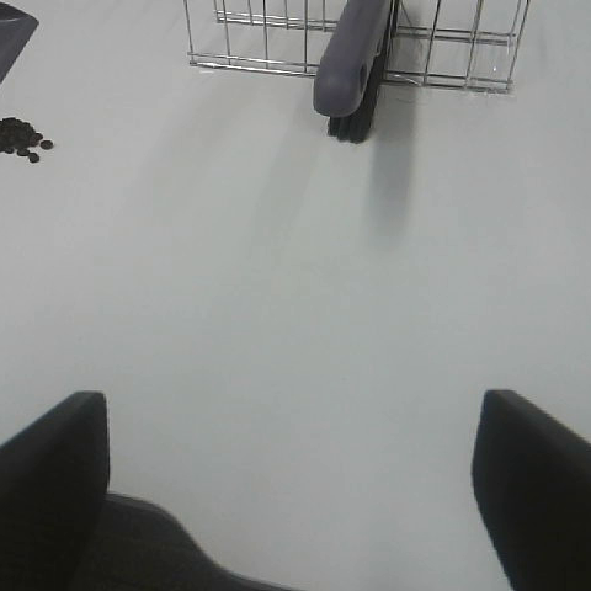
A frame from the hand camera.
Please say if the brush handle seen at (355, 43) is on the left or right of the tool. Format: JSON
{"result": "right"}
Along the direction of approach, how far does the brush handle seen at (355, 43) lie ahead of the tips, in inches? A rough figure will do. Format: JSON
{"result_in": 11}
